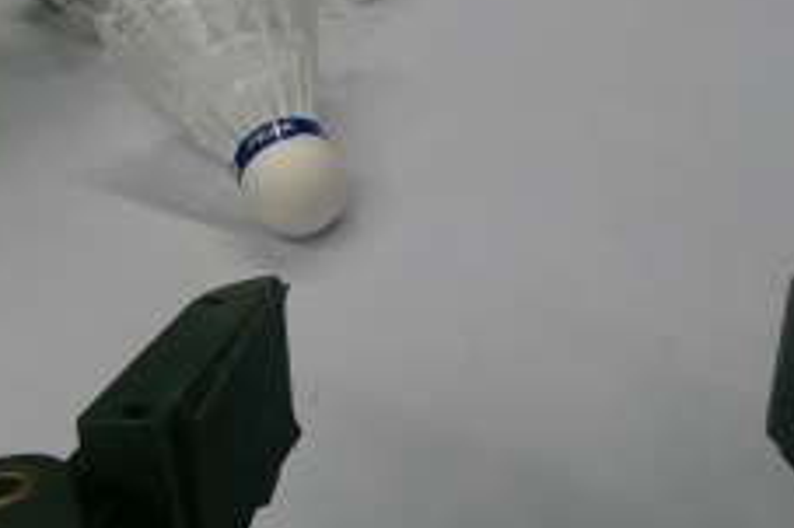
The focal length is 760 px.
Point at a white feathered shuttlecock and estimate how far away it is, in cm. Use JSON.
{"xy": [208, 26], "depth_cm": 18.9}
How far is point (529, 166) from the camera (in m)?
0.20
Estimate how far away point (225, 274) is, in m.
0.19
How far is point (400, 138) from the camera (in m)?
0.22
